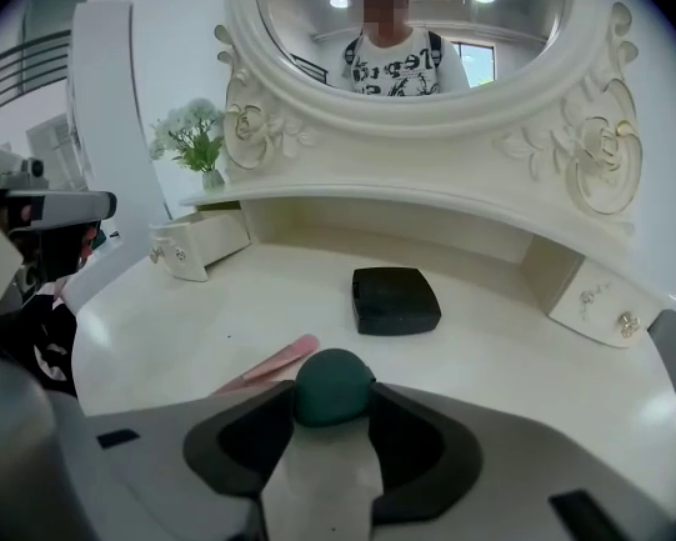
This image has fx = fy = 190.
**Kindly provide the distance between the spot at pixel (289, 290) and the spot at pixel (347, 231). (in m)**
0.160 m

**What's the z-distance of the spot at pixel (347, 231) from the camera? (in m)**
0.309 m

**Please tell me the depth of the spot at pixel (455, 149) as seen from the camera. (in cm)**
19.2 cm

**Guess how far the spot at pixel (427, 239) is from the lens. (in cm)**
27.0 cm

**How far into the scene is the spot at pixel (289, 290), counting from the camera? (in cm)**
19.1 cm

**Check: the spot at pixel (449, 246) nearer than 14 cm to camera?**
No

